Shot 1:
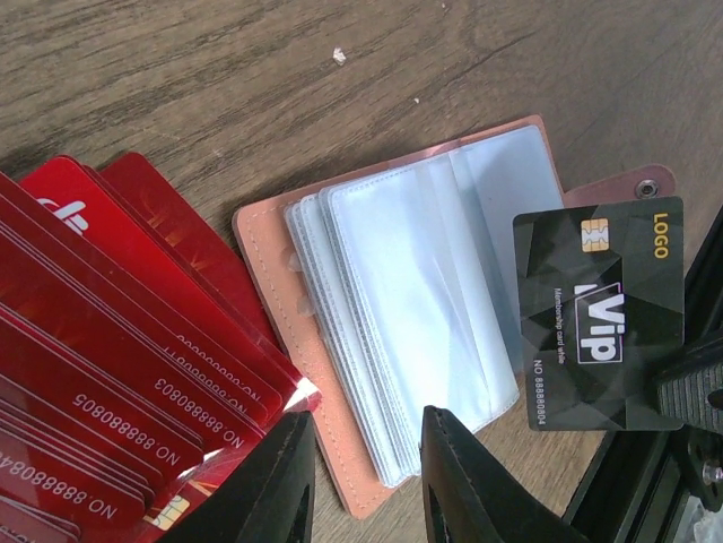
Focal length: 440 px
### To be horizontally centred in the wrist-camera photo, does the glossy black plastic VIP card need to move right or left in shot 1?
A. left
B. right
A.

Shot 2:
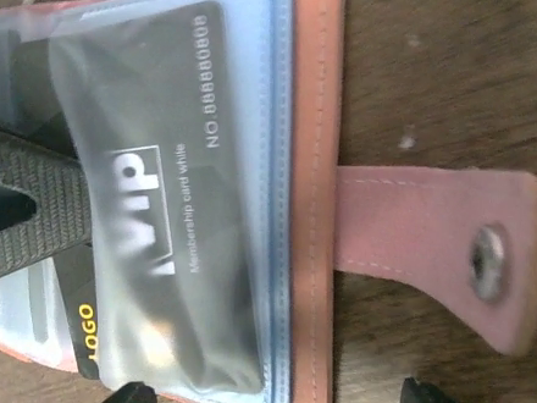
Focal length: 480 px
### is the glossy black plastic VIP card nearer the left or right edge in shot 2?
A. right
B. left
B.

